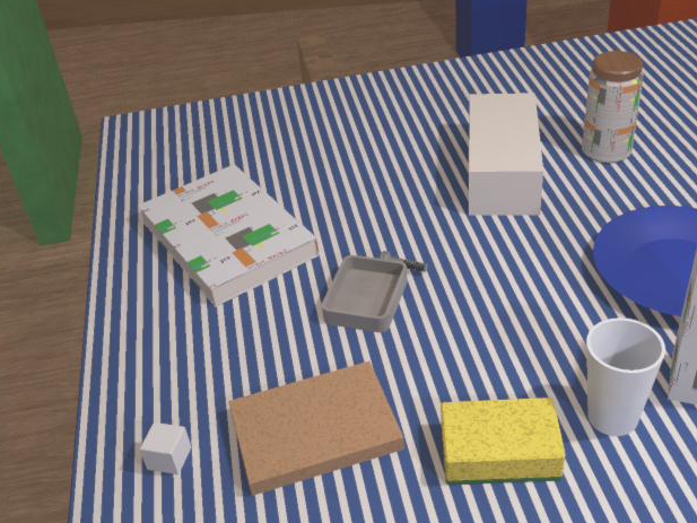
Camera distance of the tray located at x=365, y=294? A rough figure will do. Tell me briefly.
1052 mm, roughly.

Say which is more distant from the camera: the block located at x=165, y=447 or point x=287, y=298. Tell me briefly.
Point x=287, y=298, I'd say.

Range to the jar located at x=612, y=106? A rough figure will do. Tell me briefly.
1160 mm or so.

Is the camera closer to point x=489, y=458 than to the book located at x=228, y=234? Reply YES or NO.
YES

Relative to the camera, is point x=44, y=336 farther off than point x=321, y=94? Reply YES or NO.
YES

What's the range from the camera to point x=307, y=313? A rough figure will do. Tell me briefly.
Roughly 1039 mm.

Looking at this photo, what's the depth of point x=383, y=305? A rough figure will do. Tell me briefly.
1034 mm.

